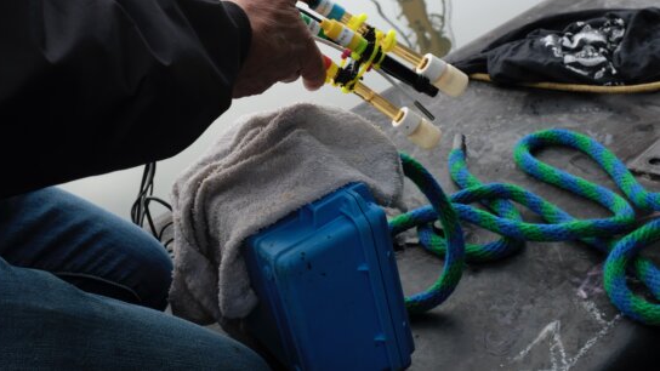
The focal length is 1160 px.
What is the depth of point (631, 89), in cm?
190.6
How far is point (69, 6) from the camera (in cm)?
119.4
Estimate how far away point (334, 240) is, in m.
1.330
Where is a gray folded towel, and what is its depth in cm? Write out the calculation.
Position in the image: (265, 195)
Edges: (170, 290), (357, 115)
Size in pixels = √((357 − 170)² + (290 − 115)²) = 256 px
Physical size ≈ 32.0 cm
Distance = focal length × physical size ÷ size in pixels = 1160 × 32.0 ÷ 256 = 145.0 cm
